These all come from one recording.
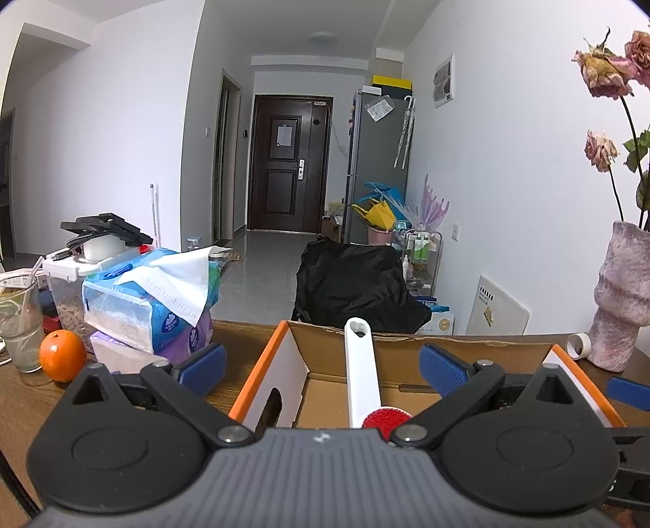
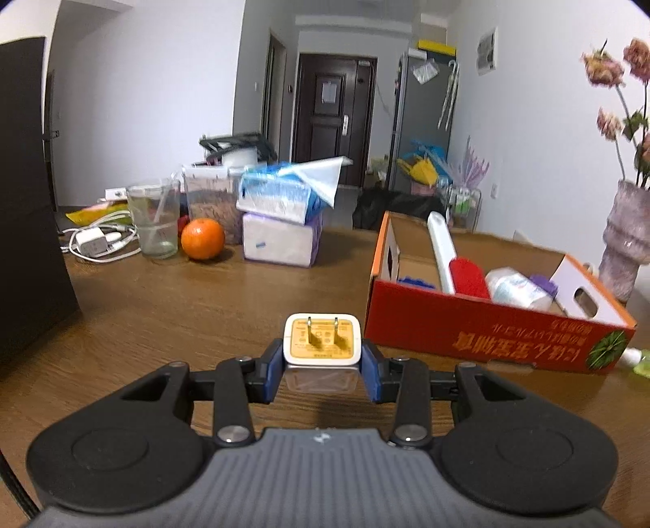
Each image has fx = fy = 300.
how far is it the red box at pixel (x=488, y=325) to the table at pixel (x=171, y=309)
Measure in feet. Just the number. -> 1.1
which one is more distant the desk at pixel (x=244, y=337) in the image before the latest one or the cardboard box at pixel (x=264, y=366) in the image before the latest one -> desk
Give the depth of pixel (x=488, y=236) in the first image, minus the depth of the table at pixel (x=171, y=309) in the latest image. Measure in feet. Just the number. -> 3.2
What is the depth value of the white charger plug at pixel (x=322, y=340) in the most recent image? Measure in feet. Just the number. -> 0.4
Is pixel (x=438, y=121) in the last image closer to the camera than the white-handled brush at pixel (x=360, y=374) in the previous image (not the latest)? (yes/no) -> no
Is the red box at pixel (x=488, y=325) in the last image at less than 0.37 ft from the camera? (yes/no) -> no
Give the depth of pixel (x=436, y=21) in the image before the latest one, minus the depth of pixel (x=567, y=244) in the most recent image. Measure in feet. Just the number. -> 2.7
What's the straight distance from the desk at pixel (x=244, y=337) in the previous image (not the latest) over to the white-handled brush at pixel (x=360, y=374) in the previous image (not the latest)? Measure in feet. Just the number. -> 0.7
